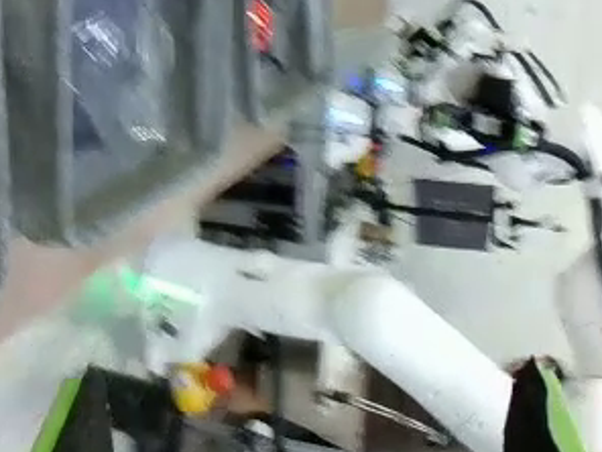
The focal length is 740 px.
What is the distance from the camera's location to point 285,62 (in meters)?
1.02

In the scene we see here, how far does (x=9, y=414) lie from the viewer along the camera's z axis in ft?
2.53

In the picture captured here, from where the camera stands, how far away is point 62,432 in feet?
0.38

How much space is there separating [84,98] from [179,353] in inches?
22.60

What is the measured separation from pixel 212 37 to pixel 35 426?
0.51 meters

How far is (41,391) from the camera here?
835 mm

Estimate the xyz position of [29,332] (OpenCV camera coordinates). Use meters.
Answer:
(-0.307, 0.124, 0.796)

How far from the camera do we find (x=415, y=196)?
3099mm

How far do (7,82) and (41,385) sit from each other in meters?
0.51

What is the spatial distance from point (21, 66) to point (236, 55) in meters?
0.36

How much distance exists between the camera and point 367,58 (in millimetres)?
2445

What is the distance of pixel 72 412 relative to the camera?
12.2 centimetres

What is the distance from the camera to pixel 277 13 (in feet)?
3.23

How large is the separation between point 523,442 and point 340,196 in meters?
2.21

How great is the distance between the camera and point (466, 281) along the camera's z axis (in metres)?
3.82

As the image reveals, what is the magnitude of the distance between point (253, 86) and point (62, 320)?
36.9cm

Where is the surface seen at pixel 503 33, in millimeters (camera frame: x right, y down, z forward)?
(981, -915, 3386)

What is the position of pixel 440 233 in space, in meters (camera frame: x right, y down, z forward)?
(0.605, 0.033, 3.169)
